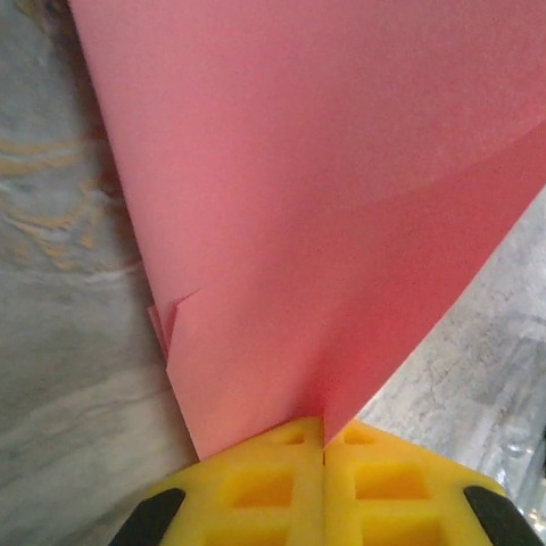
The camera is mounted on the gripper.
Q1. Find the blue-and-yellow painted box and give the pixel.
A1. I can't see the blue-and-yellow painted box here.

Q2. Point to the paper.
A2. (x=342, y=171)

